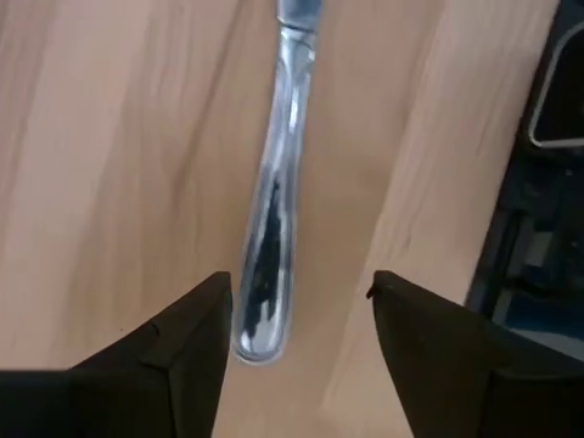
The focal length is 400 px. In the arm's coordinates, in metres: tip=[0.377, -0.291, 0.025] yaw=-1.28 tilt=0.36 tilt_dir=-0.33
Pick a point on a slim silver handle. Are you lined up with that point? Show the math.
Slim silver handle: pixel (263, 316)
Going straight down, the gripper lands at: (276, 274)
Offset right in the image ~ -0.005 m
Offset up in the image ~ -0.015 m
Image right, in the arm's axes = (cos(yaw), sin(yaw)) = (cos(-1.28), sin(-1.28)) = (0.287, -0.958)
Image up, in the arm's axes = (-sin(yaw), cos(yaw)) = (0.958, 0.287)
Move = offset right * image right + offset up * image up = -0.005 * (0.287, -0.958) + (-0.015) * (0.958, 0.287) = (-0.016, 0.000) m
Goal = tip + move = (0.377, -0.291) + (-0.016, 0.000) = (0.361, -0.291) m
Distance to move = sqrt((-0.016)**2 + 0.000**2) = 0.016 m
Lined up (within 0.02 m)? 0.016 < 0.02, so yes
